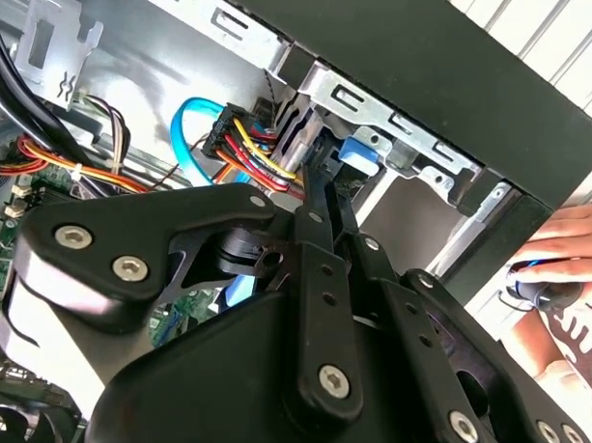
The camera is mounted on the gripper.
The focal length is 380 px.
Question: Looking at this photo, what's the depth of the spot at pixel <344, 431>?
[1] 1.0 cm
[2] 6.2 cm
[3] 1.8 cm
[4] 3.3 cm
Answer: 2

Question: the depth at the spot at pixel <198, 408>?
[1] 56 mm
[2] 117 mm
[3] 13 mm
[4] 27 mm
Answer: 1

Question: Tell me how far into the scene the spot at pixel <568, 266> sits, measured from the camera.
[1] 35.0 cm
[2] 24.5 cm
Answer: 1

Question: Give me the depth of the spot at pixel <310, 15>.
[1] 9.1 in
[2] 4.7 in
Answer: 2

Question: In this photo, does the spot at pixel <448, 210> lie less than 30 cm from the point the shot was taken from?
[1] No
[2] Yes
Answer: 2

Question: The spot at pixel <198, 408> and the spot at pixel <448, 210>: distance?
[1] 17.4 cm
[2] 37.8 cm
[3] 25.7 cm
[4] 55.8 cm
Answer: 1

